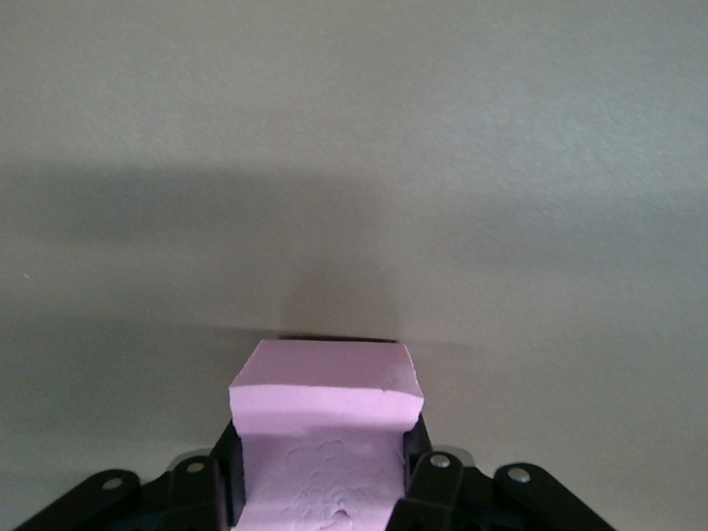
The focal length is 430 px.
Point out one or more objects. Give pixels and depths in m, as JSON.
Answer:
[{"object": "pink foam cube", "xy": [328, 427], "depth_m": 0.125}]

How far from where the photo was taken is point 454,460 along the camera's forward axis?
115 millimetres

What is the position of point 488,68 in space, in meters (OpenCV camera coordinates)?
(0.052, -0.079, 0.169)

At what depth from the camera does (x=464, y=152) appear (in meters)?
0.18

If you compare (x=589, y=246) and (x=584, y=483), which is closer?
(x=589, y=246)

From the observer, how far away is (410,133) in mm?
175

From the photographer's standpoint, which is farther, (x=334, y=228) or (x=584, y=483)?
(x=584, y=483)

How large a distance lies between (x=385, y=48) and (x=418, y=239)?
0.08 m

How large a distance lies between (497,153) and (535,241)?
4.1 centimetres

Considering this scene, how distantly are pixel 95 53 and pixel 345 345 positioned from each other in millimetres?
157

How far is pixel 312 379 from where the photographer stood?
0.13 m

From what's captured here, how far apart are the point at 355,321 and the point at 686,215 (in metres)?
0.15

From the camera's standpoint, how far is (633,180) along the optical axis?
176 millimetres

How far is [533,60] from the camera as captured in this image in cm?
16.8

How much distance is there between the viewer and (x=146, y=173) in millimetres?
181

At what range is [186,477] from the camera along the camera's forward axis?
0.11 metres

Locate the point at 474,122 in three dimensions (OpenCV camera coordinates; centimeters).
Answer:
(4.8, -5.9, 17.3)
